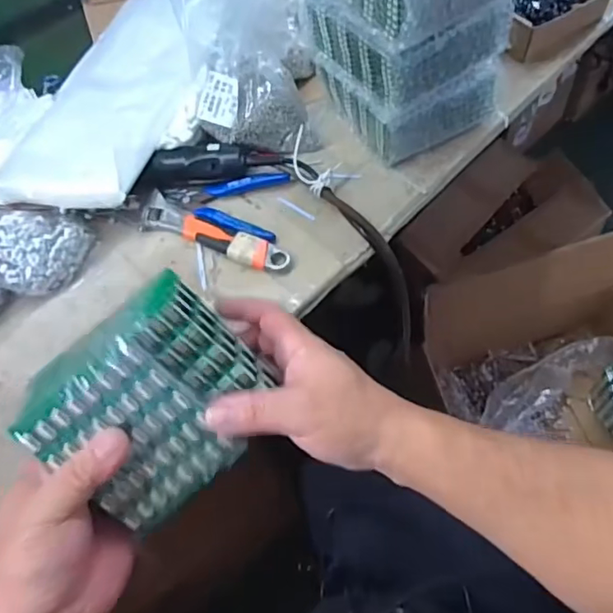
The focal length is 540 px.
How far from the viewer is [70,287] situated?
1.800ft

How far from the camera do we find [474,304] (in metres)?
1.124

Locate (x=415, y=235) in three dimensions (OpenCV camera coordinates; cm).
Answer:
(22.3, -14.7, 106.9)

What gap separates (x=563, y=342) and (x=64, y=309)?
99.7 cm

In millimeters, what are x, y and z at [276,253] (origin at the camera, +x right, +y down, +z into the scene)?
(-27, -53, 523)

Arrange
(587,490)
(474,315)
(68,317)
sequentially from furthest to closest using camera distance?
(474,315)
(68,317)
(587,490)

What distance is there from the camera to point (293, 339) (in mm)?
388

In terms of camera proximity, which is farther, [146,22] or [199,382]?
[146,22]

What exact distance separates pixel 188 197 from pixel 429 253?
624mm

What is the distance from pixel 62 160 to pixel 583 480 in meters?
0.507

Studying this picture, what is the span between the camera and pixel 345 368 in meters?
0.371

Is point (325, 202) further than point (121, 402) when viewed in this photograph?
Yes

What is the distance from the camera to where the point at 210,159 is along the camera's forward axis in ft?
1.826

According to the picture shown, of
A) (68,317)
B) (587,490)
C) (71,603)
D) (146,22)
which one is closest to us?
(587,490)

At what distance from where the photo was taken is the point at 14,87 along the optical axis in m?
0.664

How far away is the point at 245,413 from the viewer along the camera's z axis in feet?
1.164

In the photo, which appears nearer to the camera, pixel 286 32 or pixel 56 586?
pixel 56 586

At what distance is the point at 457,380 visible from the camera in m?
1.131

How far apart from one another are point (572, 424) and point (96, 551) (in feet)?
3.212

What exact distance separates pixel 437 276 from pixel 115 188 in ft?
2.339

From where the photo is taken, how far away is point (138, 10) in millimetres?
659

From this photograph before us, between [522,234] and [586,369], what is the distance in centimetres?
30.9

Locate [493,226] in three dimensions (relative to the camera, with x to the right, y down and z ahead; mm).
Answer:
(410, -177, 1132)
